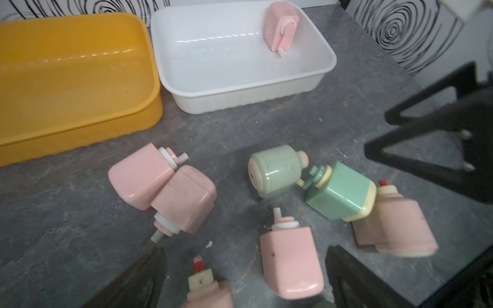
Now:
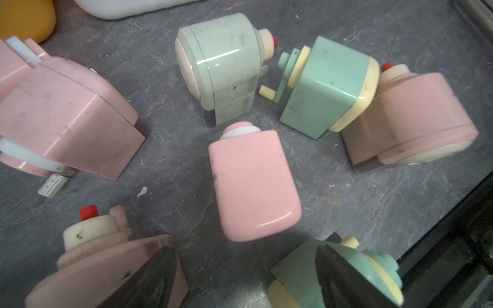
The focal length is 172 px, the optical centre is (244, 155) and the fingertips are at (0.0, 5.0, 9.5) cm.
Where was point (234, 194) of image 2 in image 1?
[284, 268]
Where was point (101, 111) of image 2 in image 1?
[208, 200]
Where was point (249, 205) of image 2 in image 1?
[293, 277]
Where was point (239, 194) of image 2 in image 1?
[287, 269]
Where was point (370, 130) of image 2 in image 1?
[370, 225]
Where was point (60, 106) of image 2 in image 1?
[191, 199]
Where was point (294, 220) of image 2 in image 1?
[319, 290]
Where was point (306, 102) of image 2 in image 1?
[327, 201]
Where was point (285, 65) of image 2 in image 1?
[315, 175]
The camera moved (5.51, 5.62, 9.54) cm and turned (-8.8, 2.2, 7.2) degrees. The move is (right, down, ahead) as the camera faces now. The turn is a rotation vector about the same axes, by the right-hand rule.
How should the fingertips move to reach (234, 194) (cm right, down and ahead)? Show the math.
Same point in image 1: (284, 268)
Lens distortion: small
Without the rotation = (284, 268) rotated by (8.8, -2.2, -7.2) degrees = (285, 228)
Shift in x = 285 - 234 = 51 px
Pixels from centre = 285 - 244 = 41 px
Depth = (focal length * move right - pixels from centre * move ahead) / shift = (172 * 5.51 - 41 * 9.54) / 51 = (947.72 - 391.14) / 51 = 556.58 / 51 = 10.9 cm
Right of the camera ~ -0.7 cm
Down from the camera ~ 2.3 cm
Offset = (right, down, depth) - fingertips = (-0.7, 2.3, 10.9) - (0.0, 5.0, 9.5) = (-0.7, -2.7, 1.4) cm
Between the fingers? no
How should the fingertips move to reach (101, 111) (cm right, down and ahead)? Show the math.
Same point in image 1: (208, 200)
Lens distortion: small
Without the rotation = (208, 200) rotated by (8.8, -2.2, -7.2) degrees = (206, 177)
Shift in x = 206 - 101 = 105 px
Pixels from centre = 206 - 244 = -38 px
Depth = (focal length * move right - pixels from centre * move ahead) / shift = (172 * 5.51 - (-38) * 9.54) / 105 = (947.72 - (-362.52)) / 105 = 1310.24 / 105 = 12.5 cm
Right of the camera ~ -10.5 cm
Down from the camera ~ -3.0 cm
Offset = (right, down, depth) - fingertips = (-10.5, -3.0, 12.5) - (0.0, 5.0, 9.5) = (-10.5, -8.0, 3.0) cm
Between the fingers? no
